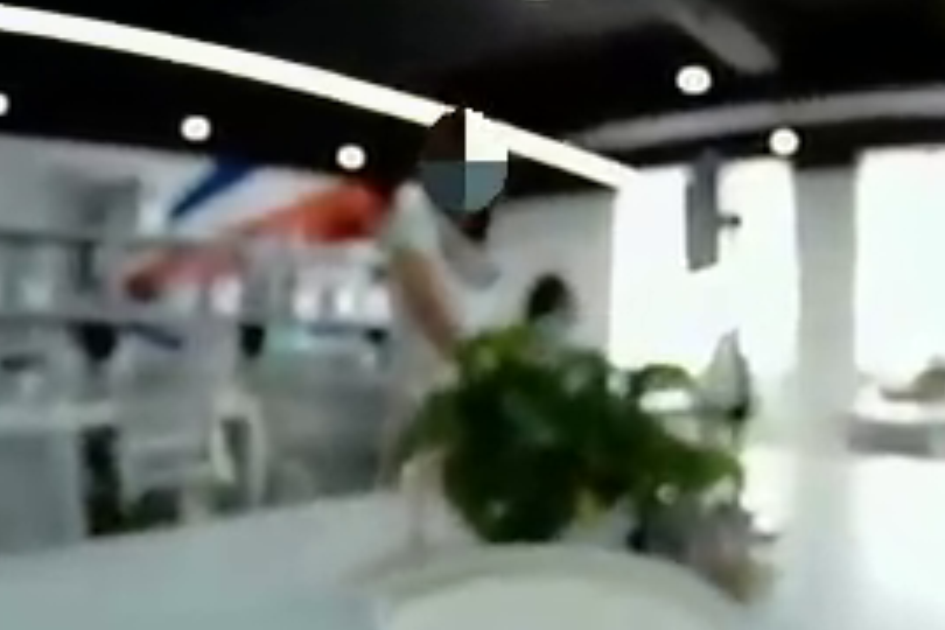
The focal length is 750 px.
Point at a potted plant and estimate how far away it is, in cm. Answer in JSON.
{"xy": [540, 439], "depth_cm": 73.7}
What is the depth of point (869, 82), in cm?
426.5
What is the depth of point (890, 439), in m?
3.217
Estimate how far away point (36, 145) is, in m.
4.051
